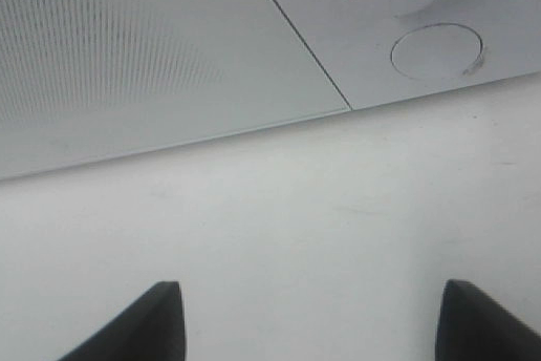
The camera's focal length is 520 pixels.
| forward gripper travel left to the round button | 11.3 cm |
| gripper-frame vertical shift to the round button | up 4.6 cm |
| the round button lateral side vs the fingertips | right |
